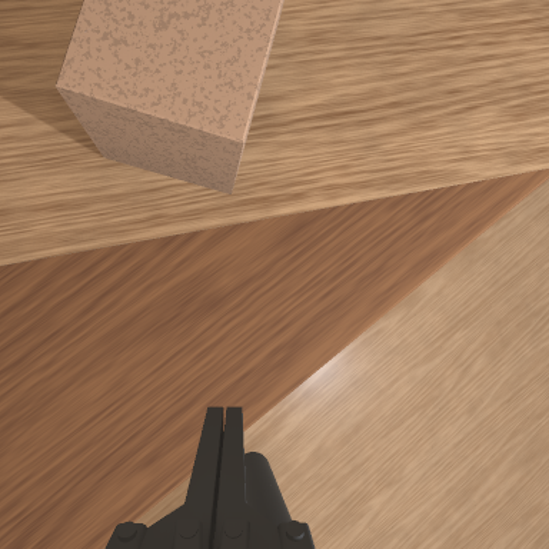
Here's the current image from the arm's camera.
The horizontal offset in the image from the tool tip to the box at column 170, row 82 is 2.1 centimeters left.
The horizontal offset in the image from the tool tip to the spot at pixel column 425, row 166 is 11.7 centimeters right.
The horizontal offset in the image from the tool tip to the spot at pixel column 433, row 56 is 12.5 centimeters right.
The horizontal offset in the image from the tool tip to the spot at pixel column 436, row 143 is 12.5 centimeters right.
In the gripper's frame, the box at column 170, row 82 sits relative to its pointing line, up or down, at 12.3 centimeters up.
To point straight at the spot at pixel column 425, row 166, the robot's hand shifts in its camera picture up.
